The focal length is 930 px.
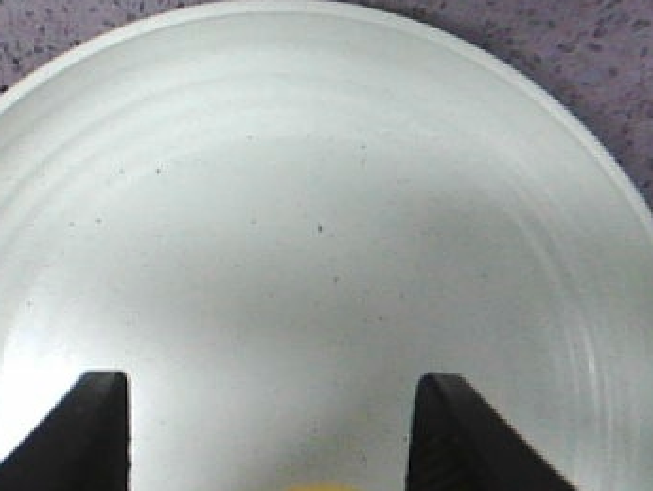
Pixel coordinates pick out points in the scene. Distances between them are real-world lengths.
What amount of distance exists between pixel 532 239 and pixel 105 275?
11.0 centimetres

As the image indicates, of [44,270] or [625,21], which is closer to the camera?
[44,270]

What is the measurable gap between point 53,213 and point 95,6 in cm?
5.6

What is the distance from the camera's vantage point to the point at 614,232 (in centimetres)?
23.9

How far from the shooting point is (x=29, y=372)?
0.235 m

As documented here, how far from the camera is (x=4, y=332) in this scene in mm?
232

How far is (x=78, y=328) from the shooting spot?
0.776ft

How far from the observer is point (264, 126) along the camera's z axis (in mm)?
239

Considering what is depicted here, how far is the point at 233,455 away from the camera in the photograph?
0.242 m

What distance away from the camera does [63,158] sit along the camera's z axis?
9.05 inches

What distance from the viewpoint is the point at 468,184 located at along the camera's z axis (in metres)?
0.242

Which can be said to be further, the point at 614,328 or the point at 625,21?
the point at 625,21

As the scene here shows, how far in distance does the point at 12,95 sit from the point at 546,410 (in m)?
0.155

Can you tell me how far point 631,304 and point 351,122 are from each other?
8.3 centimetres

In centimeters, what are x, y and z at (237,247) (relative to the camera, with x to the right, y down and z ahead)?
(-2.3, 0.1, 24.2)

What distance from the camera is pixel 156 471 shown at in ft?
0.786

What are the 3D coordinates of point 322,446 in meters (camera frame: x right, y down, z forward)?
(-0.001, 0.052, 0.245)

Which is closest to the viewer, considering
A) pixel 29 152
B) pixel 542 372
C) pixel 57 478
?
pixel 57 478

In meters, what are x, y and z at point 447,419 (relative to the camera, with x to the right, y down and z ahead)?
(0.013, 0.019, 0.105)

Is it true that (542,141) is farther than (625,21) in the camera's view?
No

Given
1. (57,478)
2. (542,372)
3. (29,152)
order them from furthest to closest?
(542,372) → (29,152) → (57,478)

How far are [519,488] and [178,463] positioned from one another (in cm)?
16.3

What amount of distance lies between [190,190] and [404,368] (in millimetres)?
73
